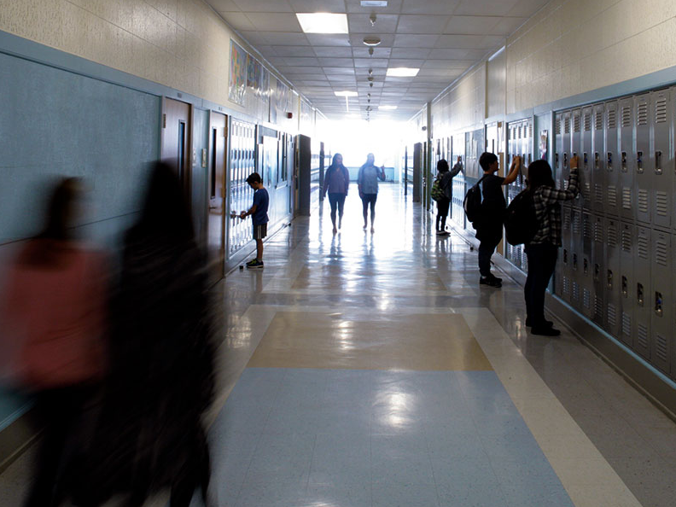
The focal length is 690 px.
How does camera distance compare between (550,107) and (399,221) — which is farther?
(399,221)

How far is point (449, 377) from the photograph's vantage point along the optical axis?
443 cm

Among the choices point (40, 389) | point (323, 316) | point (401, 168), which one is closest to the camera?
point (40, 389)

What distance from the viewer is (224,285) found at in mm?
7673

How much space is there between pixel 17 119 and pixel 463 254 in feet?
25.3

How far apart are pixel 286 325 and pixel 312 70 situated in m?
7.66

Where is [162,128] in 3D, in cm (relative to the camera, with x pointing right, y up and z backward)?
(-146, 104, -590)

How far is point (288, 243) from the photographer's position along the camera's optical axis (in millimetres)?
11417

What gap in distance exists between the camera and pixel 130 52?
5.09 meters

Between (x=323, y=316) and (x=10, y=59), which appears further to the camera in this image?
(x=323, y=316)

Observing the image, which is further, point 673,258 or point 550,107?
point 550,107

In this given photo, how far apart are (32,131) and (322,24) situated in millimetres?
5410

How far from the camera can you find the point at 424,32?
863 cm

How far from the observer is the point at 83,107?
4.18 metres

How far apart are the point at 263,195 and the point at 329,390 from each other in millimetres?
4983

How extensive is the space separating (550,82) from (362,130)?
27421 millimetres

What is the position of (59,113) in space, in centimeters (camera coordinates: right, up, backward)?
(-149, 75, -383)

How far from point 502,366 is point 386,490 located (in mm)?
2021

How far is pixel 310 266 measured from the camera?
8.98 meters

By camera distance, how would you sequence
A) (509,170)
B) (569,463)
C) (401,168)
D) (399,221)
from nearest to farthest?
(569,463) → (509,170) → (399,221) → (401,168)

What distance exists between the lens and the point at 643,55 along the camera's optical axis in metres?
4.33

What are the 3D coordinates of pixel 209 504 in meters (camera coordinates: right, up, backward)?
(-0.45, -0.88, -2.39)

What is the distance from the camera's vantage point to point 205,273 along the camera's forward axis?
2.20m
